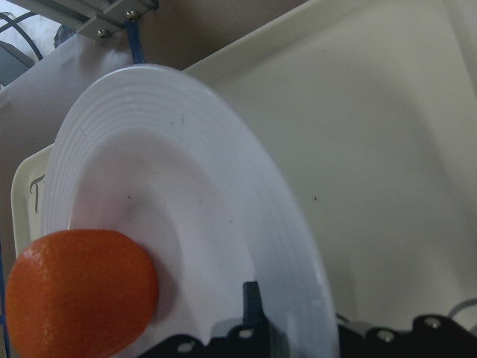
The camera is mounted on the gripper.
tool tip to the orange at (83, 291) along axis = 0.032 meters.
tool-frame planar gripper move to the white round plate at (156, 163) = Left: 0.057 meters and up: 0.064 meters.
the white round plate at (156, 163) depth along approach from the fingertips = 0.032 meters.
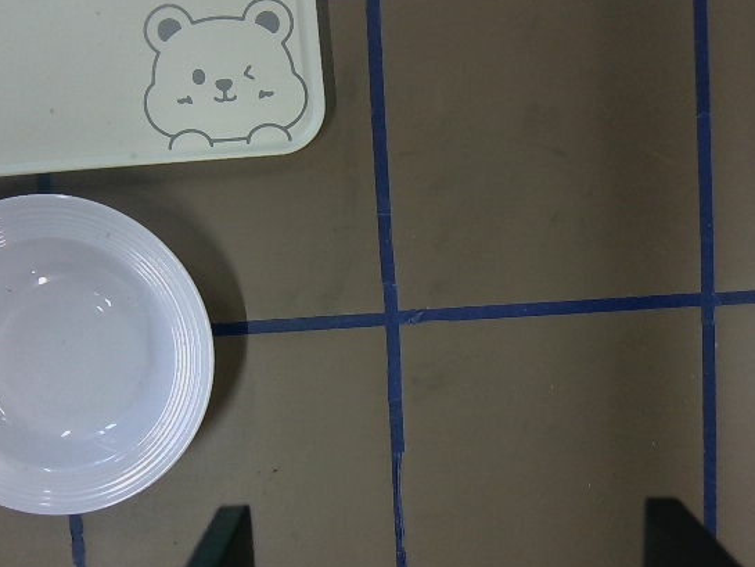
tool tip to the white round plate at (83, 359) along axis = 0.309 meters.
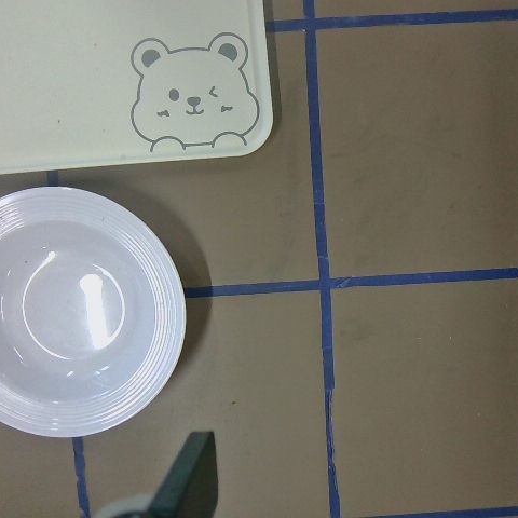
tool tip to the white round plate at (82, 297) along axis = 0.308 meters.
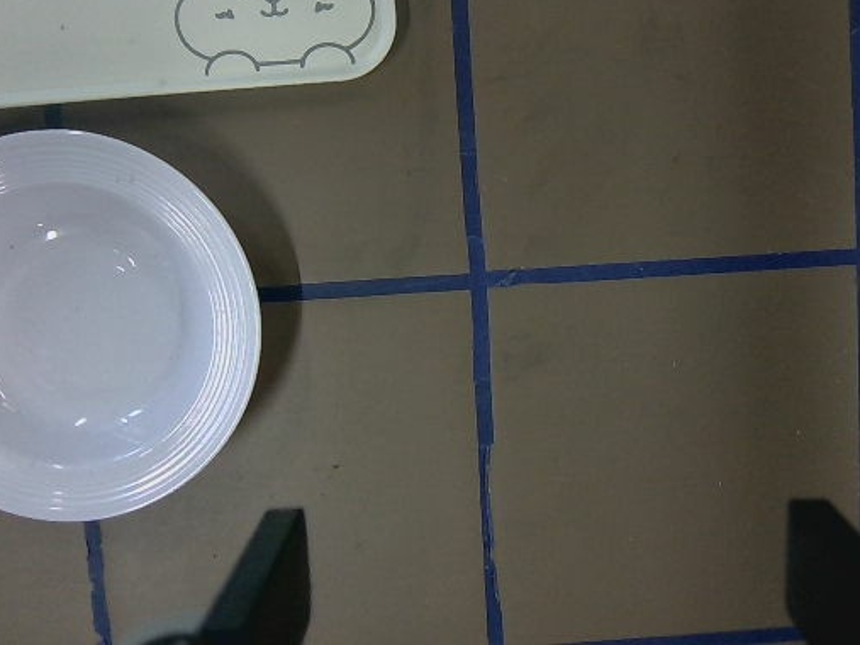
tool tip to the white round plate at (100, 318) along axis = 0.311 meters.
